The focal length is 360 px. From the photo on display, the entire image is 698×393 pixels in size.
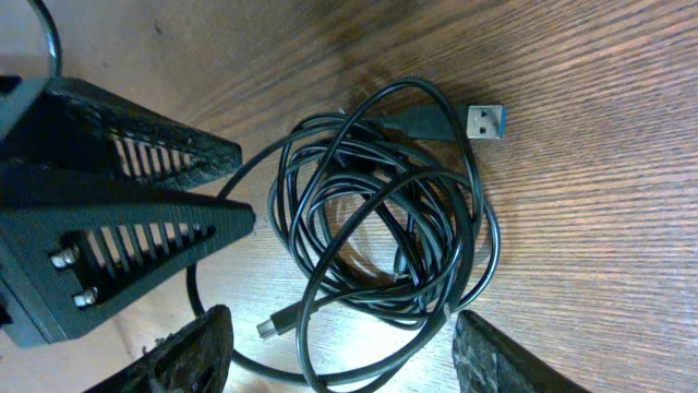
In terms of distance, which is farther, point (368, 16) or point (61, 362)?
point (61, 362)

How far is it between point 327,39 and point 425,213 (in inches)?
3.88

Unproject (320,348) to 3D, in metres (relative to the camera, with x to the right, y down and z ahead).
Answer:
(-0.020, 0.119, 0.274)

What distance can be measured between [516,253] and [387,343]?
0.355 feet

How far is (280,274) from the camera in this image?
0.277 metres

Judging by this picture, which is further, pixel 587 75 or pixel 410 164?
pixel 410 164

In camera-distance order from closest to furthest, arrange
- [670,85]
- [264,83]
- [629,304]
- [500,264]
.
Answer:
1. [670,85]
2. [629,304]
3. [500,264]
4. [264,83]

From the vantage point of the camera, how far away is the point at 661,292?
118mm

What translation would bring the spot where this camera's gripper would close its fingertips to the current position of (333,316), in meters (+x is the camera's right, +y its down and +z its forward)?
(-0.009, 0.050, 0.154)

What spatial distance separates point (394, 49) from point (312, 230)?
11.0cm

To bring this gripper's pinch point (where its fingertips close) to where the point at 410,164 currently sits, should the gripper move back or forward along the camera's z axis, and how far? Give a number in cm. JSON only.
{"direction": "forward", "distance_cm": 6.0}

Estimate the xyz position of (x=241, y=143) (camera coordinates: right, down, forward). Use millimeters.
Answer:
(-76, -37, 256)

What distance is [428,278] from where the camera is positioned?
0.532ft

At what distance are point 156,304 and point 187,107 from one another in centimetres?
39.3

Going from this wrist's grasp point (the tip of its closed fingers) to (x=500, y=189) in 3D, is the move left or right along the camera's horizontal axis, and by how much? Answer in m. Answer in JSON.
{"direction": "right", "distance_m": 0.063}

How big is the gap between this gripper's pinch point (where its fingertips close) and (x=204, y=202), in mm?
73

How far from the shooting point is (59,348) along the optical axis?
0.811 metres

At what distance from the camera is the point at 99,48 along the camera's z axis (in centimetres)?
38.1

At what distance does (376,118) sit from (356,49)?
0.036m

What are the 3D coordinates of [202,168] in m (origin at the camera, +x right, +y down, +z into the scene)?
(-0.071, -0.013, 0.176)

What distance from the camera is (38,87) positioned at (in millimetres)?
138

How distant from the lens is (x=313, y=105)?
197 mm

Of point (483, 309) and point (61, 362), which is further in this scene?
point (61, 362)

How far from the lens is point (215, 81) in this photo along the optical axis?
0.832ft

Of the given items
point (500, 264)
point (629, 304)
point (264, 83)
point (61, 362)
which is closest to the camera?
point (629, 304)

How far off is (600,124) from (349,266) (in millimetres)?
148

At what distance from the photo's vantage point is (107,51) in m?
0.369
